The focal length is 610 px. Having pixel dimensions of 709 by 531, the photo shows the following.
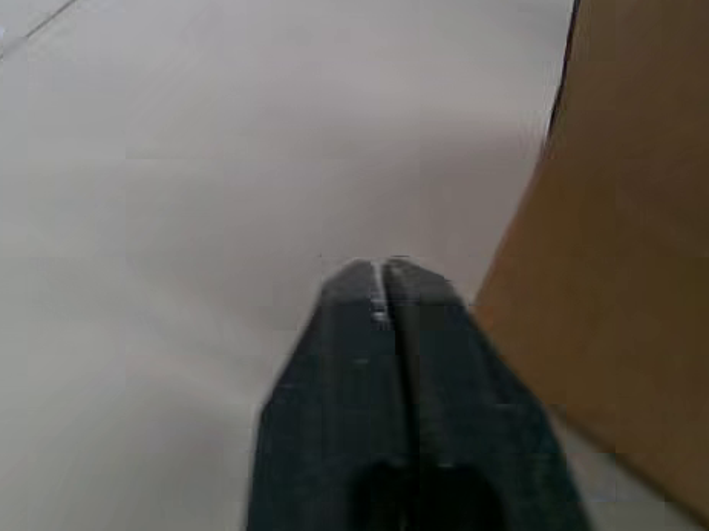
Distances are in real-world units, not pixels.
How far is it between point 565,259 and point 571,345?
2.0cm

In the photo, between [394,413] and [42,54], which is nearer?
[394,413]

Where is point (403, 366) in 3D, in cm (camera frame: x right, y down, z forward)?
(0.5, 1.1, 6.9)

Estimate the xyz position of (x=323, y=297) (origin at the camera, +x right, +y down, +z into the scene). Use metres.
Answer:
(-0.004, 0.004, 0.077)

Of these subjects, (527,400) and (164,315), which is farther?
(164,315)

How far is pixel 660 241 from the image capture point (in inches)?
3.19

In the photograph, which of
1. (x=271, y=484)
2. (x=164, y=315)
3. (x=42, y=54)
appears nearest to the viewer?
(x=271, y=484)

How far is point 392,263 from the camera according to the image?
0.088 metres

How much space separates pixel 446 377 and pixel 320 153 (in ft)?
0.372

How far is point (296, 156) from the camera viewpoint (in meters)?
0.167

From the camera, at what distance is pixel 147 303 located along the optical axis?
136mm

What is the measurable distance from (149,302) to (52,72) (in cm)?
9.4

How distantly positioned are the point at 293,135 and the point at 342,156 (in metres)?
0.016

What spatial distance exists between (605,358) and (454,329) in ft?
0.146

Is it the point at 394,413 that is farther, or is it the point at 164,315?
the point at 164,315

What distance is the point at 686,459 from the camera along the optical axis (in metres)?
0.111

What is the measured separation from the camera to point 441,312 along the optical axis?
74 mm

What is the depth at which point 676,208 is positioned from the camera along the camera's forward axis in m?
0.077

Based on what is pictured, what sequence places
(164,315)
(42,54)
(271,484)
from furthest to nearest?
(42,54), (164,315), (271,484)

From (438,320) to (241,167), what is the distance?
10.5 cm

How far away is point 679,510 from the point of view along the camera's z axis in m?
0.117

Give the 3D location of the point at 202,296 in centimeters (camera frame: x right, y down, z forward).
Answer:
(-3.5, 0.7, 13.8)

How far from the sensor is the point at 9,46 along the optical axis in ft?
0.606
